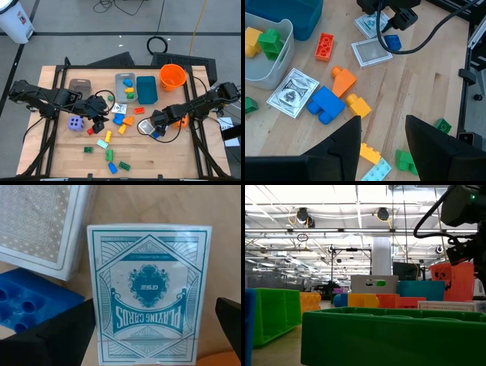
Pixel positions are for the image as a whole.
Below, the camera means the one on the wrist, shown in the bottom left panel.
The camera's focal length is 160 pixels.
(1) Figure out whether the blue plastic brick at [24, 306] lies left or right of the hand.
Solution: left
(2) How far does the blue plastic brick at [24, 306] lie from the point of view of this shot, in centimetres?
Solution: around 9.6 cm
